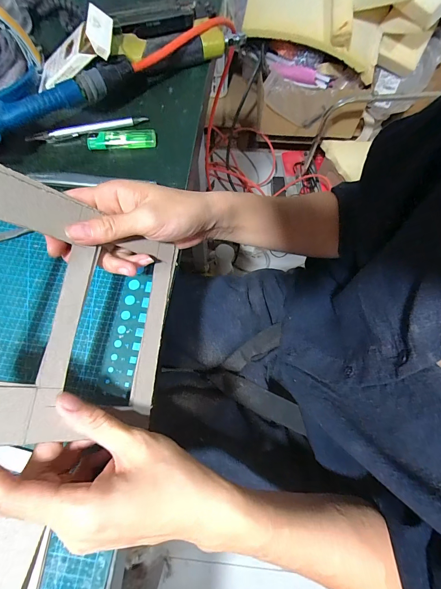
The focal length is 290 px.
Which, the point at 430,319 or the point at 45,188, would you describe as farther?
the point at 45,188

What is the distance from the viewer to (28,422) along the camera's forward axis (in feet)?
0.603

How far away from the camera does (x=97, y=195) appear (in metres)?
0.226

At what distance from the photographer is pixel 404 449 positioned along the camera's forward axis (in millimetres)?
206

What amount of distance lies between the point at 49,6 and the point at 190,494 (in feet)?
2.096

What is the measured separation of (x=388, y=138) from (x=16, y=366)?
1.284ft

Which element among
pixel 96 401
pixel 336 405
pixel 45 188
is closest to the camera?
pixel 45 188

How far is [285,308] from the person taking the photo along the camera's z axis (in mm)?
419

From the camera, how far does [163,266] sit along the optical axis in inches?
10.46

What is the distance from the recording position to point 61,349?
0.202 meters

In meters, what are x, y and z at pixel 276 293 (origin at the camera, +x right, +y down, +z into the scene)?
(0.086, -0.001, 0.440)

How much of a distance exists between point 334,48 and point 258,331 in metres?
0.934

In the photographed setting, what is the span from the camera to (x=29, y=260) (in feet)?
0.933

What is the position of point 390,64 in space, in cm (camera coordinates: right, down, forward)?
(56.3, -76.0, 94.7)

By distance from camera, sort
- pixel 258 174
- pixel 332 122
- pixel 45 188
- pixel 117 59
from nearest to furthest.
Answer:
pixel 45 188
pixel 117 59
pixel 332 122
pixel 258 174

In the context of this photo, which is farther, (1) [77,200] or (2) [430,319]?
(1) [77,200]

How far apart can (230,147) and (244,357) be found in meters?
1.133

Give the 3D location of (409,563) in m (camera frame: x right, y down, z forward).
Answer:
(0.145, 0.205, 0.219)

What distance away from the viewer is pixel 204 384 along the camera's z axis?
1.378 ft

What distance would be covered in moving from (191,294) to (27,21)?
44.9 centimetres

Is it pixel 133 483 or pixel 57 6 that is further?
pixel 57 6

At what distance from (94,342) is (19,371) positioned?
0.064m

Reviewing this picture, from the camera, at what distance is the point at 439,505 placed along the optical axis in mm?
169
